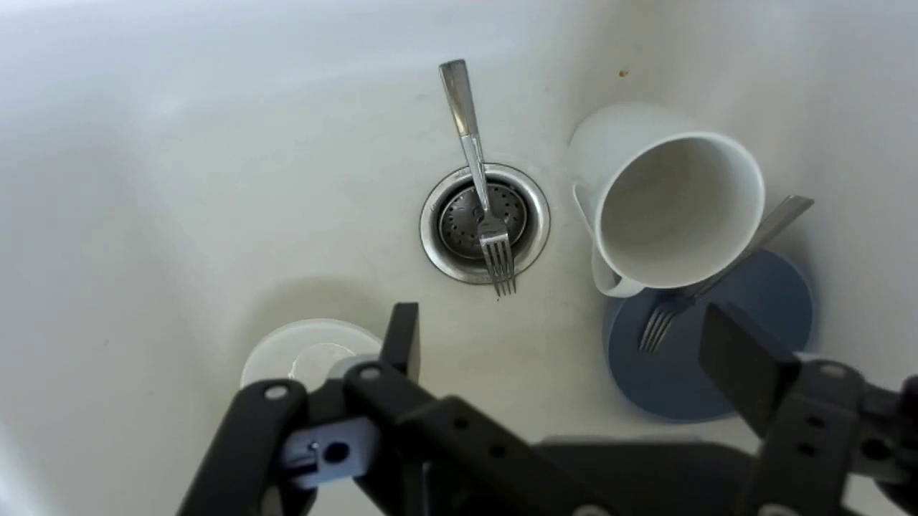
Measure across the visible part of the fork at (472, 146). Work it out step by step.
Real size ≈ 20.6 cm
Edges: (453, 61), (507, 294)
Size in the image = √((507 - 453)² + (294 - 61)²) = 239 px
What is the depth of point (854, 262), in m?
0.45
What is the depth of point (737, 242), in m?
0.31
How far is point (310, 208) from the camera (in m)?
0.43
